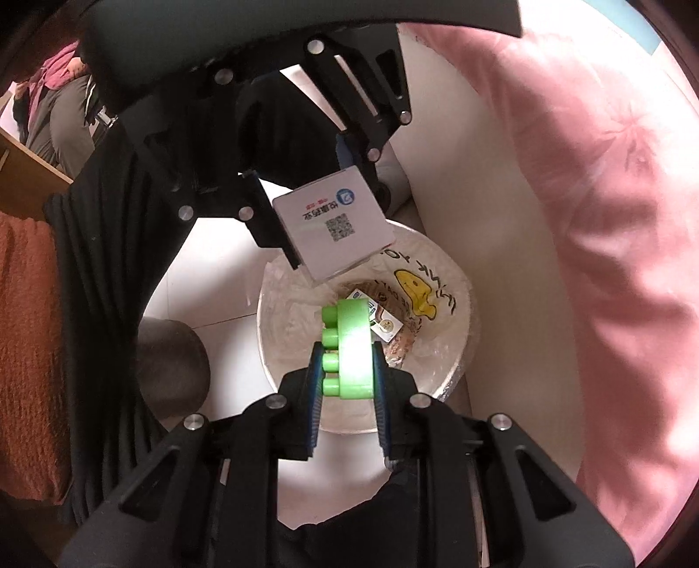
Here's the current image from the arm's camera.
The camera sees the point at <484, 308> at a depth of 35.5 centimetres.
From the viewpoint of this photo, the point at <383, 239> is 11.8 centimetres away.
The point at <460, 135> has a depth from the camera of 27.9 centimetres.
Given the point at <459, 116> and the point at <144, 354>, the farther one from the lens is the point at <144, 354>.
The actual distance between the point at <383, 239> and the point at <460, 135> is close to 26.6 centimetres.
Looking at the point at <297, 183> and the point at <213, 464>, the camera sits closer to the point at <213, 464>.
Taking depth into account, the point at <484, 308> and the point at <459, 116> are 26.6 centimetres apart.
